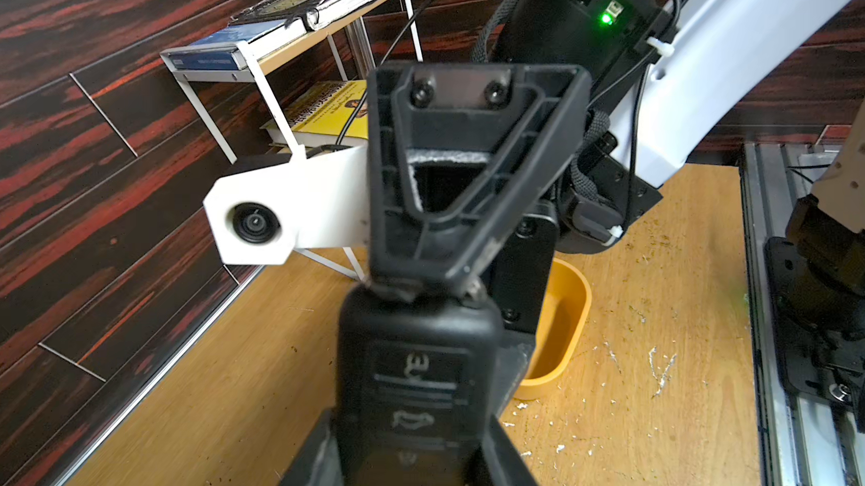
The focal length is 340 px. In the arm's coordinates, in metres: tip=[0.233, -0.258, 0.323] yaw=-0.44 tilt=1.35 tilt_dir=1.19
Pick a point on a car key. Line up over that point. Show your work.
Car key: pixel (415, 382)
Spot straight below the gripper: (399, 420)
Offset right in the picture ≈ 0.011 m
Offset up in the picture ≈ -0.005 m (as if seen from straight overhead; perspective puts the point's pixel above the landing spot)
Picture right, in the arm's axes = (cos(yaw), sin(yaw)) = (cos(-0.44), sin(-0.44)) = (0.905, -0.426)
Picture up, in the arm's axes = (-sin(yaw), cos(yaw)) = (0.426, 0.905)
Move = offset right × picture right + offset up × picture up = 0.011 × (0.905, -0.426) + (-0.005) × (0.426, 0.905) = (0.008, -0.009) m
Target = tip + move = (0.233, -0.258) + (0.008, -0.009) = (0.241, -0.267) m
Length of the move = √(0.008² + (-0.009)²) = 0.012 m
Already lined up (within 0.02 m)? 0.012 < 0.02, so yes
